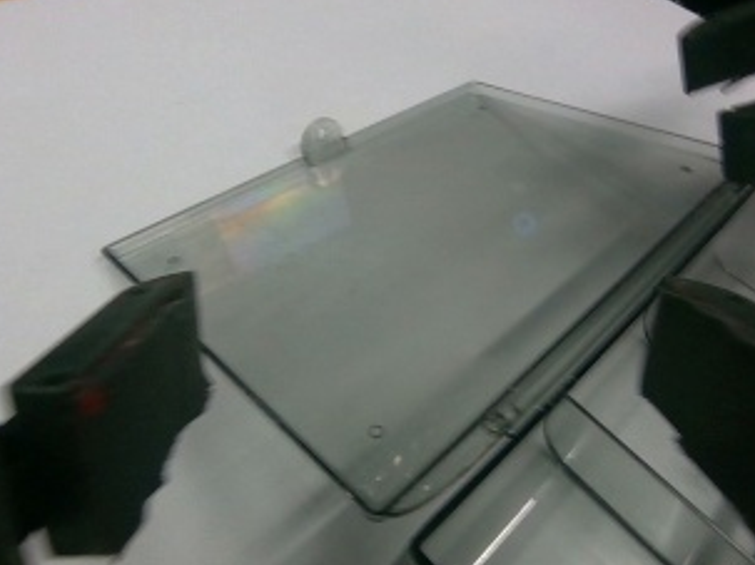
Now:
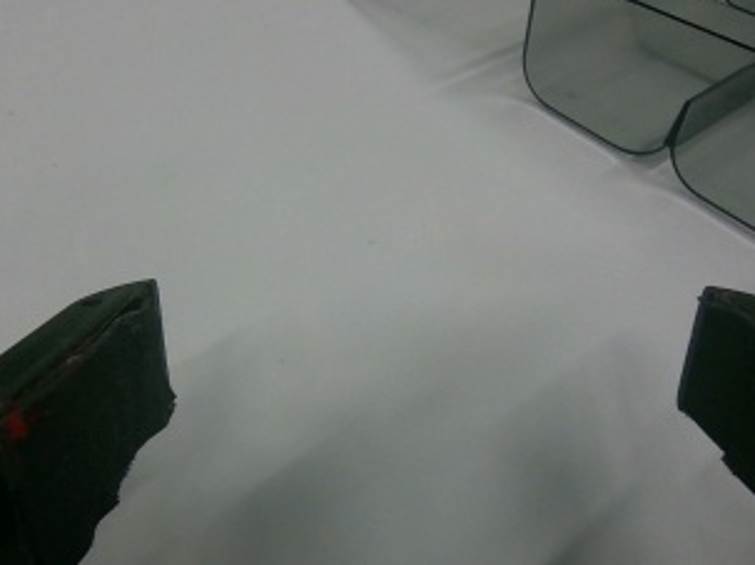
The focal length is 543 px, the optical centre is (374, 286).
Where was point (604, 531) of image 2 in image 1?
out of view
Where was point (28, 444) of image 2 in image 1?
on the gripper
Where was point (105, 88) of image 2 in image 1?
out of view
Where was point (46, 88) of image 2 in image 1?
out of view
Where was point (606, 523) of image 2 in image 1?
out of view
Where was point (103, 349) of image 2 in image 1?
on the gripper
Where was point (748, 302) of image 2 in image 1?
on the gripper
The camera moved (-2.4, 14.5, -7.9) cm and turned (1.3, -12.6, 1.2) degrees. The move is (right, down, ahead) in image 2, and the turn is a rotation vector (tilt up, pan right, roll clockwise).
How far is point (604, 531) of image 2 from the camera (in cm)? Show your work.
Same point in image 1: out of view, so can't triangulate
Estimated depth ≈ 10.7 cm
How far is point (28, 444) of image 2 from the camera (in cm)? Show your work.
Same point in image 1: it moves with the camera, so can't triangulate
Estimated depth ≈ 5.9 cm
